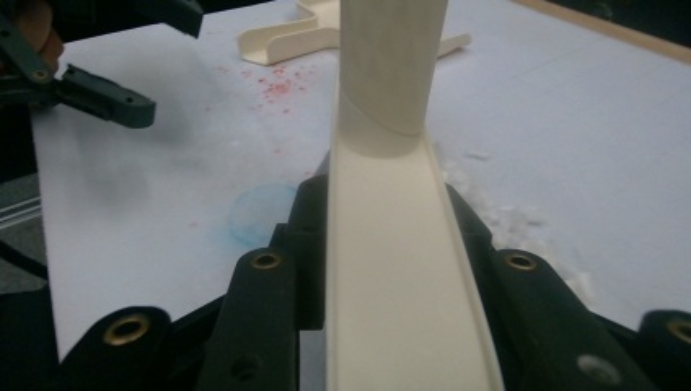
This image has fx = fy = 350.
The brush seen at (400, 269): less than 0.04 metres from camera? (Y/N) N.
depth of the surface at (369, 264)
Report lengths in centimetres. 7.7
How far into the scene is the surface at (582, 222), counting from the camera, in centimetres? 19.1
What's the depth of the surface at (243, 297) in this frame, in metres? 0.063
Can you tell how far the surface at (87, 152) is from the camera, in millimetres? 227
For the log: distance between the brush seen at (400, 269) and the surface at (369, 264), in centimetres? 0.7
